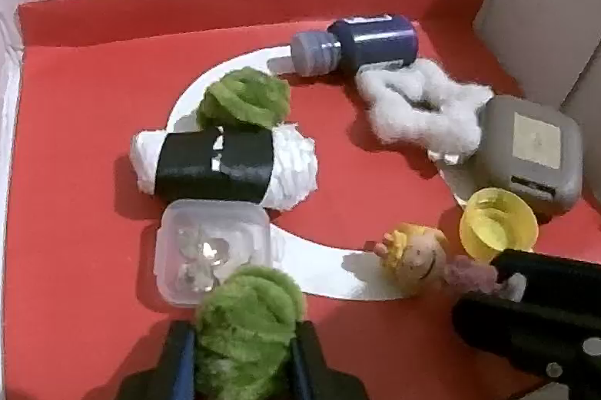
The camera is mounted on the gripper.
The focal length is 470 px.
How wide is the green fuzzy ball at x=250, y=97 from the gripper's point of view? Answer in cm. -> 3.0 cm
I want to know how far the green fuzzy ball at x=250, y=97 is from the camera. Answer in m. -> 0.158 m
